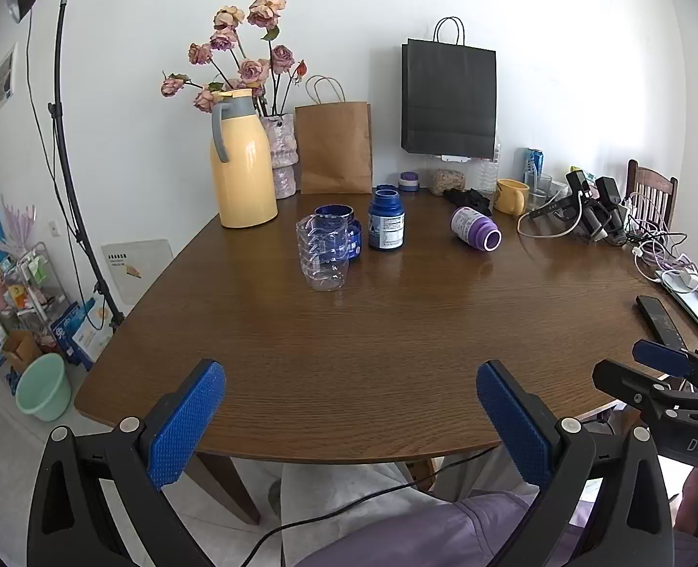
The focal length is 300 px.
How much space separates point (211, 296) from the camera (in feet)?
1.366

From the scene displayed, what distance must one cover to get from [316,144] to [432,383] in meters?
0.705

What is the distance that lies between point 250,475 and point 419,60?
1347mm

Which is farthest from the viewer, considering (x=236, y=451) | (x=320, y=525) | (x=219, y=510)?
(x=219, y=510)

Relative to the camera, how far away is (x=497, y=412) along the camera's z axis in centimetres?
8.7

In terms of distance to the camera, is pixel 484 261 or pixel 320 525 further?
pixel 484 261

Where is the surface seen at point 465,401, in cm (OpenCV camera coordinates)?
(11.4, 11.6, 26.0)

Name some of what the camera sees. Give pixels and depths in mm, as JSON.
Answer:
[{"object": "squat blue jar", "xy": [347, 231], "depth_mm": 419}, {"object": "taller blue bottle", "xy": [387, 221], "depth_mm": 485}, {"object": "glossy yellow jug", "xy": [242, 161], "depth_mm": 552}, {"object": "wooden table", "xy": [400, 335], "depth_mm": 344}, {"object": "purple cup", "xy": [475, 229], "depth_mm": 487}, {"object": "brown paper bag", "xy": [335, 149], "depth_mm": 759}]

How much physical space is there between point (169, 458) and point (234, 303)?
0.356m

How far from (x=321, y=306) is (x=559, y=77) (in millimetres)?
1038

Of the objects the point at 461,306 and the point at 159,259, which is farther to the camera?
the point at 159,259

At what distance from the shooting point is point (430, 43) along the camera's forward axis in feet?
1.816

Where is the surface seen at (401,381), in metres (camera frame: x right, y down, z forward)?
(0.053, 0.100, 0.287)

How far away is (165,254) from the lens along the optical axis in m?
0.999

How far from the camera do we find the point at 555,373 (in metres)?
0.271

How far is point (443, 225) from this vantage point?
0.618m

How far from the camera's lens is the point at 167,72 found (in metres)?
0.641

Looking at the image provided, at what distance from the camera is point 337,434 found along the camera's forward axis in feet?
0.788
